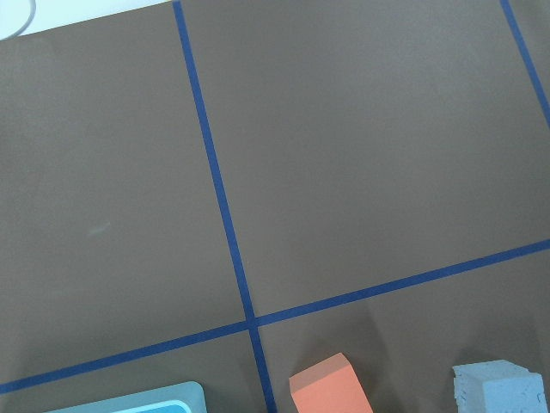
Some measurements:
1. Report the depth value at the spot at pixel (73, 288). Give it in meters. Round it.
It's roughly 0.44 m from the lens.
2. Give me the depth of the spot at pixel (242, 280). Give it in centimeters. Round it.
Around 44 cm.
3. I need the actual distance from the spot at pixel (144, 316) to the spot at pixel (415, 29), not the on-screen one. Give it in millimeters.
approx 470 mm
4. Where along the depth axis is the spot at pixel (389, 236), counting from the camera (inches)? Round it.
Around 18 in.
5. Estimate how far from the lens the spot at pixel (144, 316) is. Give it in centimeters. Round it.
Roughly 44 cm from the viewpoint.
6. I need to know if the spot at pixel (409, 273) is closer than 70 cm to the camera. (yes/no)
Yes
